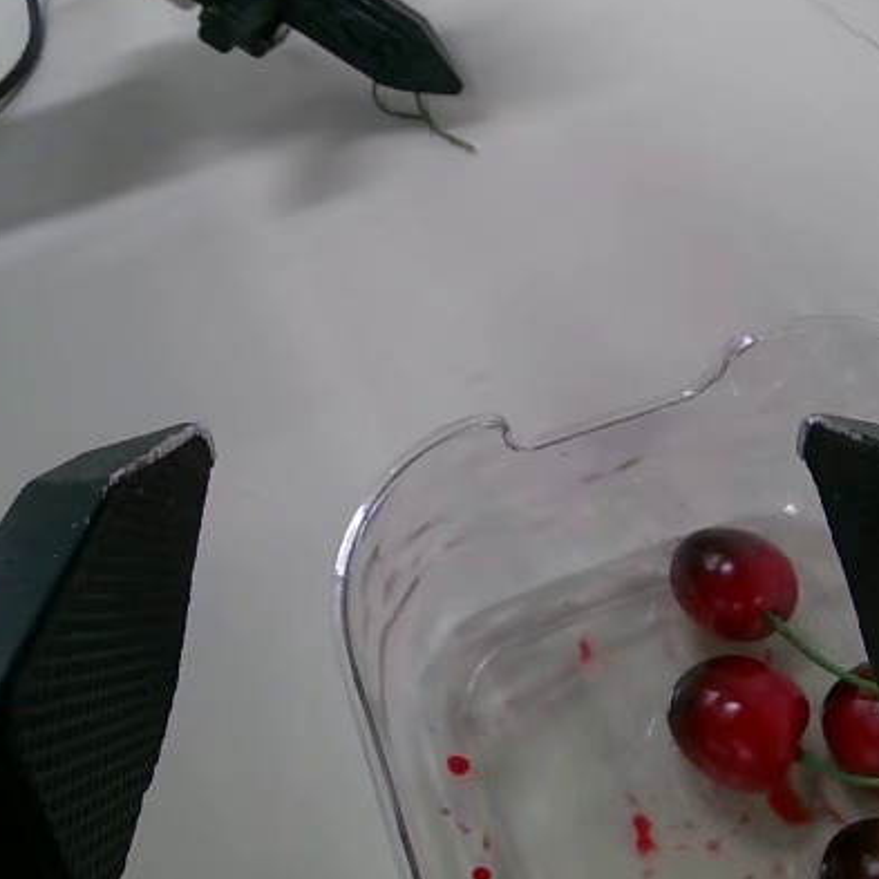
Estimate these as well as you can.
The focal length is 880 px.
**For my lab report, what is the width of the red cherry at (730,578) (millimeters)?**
31

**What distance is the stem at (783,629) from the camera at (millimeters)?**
211

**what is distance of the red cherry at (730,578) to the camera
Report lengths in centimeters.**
21.2

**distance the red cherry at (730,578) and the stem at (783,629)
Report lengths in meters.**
0.018

